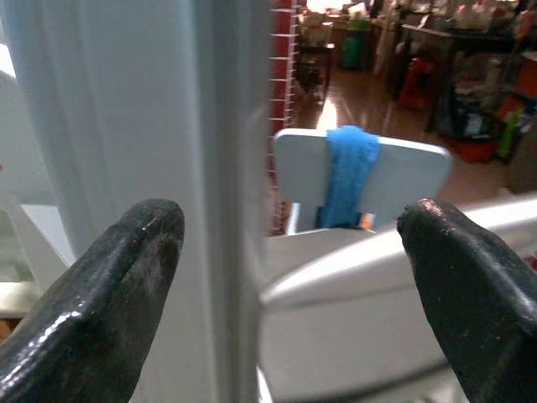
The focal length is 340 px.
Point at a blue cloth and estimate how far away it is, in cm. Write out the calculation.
Location: (348, 172)
Edges: (343, 226), (354, 126)
Apparent size = √((354 − 343)² + (226 − 126)²) = 101 px
Physical size ≈ 24.4 cm
Distance = focal length × physical size ÷ apparent size = 340 × 24.4 ÷ 101 = 82.1 cm
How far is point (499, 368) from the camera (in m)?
0.06
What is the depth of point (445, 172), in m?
0.75
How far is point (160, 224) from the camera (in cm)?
8.3
